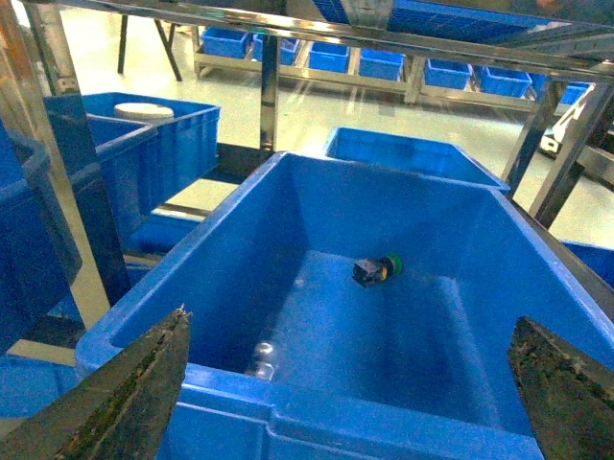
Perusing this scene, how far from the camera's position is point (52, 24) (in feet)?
0.840

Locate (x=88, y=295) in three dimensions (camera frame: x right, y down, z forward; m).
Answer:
(-0.218, 0.056, 0.370)

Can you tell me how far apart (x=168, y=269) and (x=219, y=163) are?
2.766ft

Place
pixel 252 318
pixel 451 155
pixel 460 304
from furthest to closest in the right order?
pixel 451 155
pixel 460 304
pixel 252 318

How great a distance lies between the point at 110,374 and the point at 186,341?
0.026 metres

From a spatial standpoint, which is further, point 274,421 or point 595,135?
point 595,135

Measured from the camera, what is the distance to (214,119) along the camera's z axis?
1010mm

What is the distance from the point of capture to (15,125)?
0.879 feet

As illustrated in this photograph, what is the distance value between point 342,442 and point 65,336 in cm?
39.9

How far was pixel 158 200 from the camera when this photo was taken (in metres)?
0.755

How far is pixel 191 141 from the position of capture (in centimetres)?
89.1

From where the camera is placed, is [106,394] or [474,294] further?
[474,294]

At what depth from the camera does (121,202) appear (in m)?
0.595

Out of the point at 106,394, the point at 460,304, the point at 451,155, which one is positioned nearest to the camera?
the point at 106,394

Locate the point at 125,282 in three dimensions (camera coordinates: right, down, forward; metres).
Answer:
(-0.195, 0.046, 0.396)

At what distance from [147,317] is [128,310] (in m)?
0.018

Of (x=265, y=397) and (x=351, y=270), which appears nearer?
(x=265, y=397)

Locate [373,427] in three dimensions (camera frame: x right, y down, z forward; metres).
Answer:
(0.029, 0.092, 0.185)

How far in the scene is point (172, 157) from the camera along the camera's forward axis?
795 millimetres

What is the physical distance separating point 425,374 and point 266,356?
19.3 cm

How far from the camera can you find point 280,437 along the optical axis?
7.44 inches

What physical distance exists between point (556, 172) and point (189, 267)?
0.969m

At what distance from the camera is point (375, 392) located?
1.411 ft
